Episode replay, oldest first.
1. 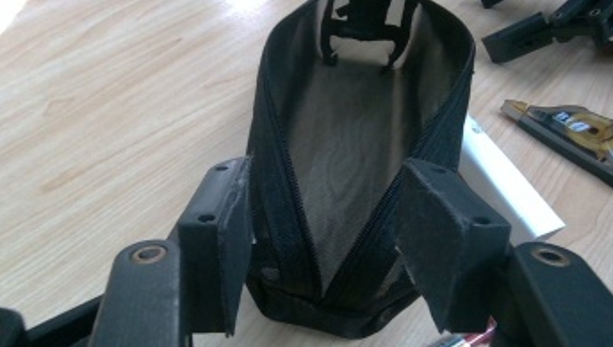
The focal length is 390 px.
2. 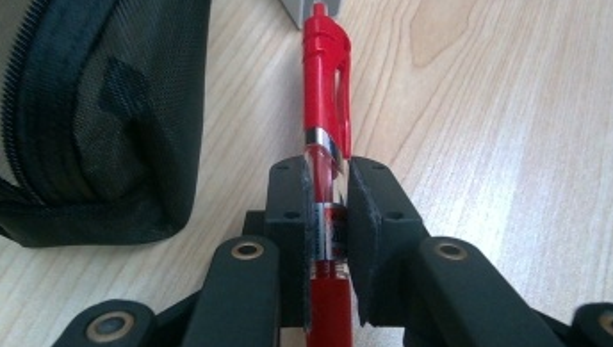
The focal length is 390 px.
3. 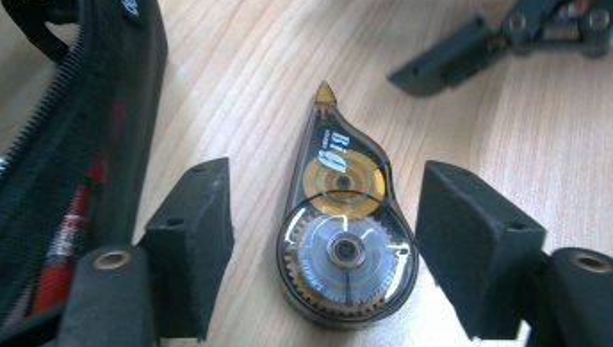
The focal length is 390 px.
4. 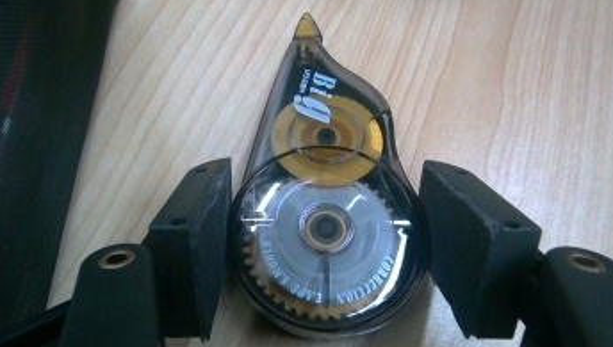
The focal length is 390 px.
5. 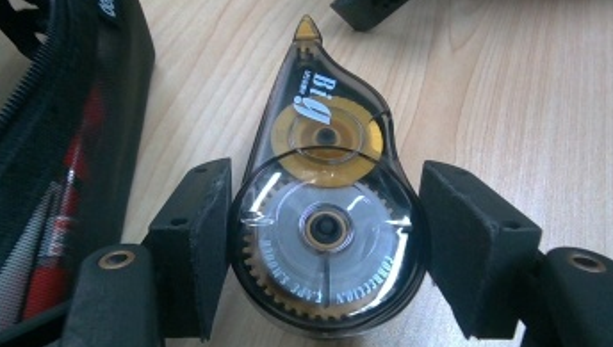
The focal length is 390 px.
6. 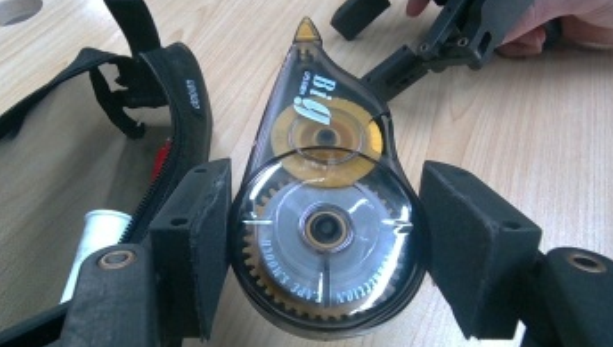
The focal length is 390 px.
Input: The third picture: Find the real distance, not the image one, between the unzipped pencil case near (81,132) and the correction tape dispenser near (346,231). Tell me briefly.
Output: 0.080 m
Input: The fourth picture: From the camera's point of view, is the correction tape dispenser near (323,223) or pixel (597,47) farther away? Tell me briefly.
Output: Pixel (597,47) is the more distant one.
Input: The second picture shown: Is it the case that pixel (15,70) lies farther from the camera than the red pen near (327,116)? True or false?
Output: false
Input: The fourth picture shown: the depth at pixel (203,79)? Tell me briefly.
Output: 0.136 m.
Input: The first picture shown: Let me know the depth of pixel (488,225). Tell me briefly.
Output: Its depth is about 0.073 m.
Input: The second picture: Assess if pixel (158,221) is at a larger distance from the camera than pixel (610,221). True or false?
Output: false
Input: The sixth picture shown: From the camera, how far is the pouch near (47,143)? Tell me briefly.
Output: 0.243 m, roughly.
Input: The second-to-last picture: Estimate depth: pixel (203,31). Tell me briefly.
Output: Somewhere near 0.209 m.
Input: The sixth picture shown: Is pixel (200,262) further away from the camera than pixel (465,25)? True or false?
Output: false
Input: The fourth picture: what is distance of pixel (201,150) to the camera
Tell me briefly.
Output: 0.123 m or so.
